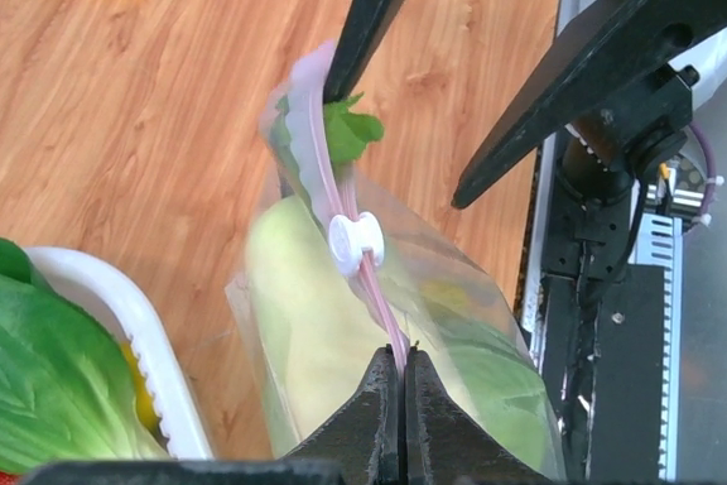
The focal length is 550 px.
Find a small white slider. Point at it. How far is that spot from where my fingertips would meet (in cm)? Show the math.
Where the fingertips would meet: at (403, 359), depth ≈ 14.9 cm
Small white slider: at (356, 236), depth ≈ 14.1 cm
Ahead = object depth - fingertip depth = 14.1 - 14.9 = -0.8 cm
Right of the fingertips ≈ -1.2 cm
Down from the fingertips ≈ -3.3 cm
Distance = sqrt(ahead^2 + right^2 + down^2) = sqrt((-0.8)^2 + (-1.2)^2 + (-3.3)^2) = 3.6 cm
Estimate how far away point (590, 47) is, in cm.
13.9
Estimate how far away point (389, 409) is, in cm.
10.1
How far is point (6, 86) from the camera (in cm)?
52.3
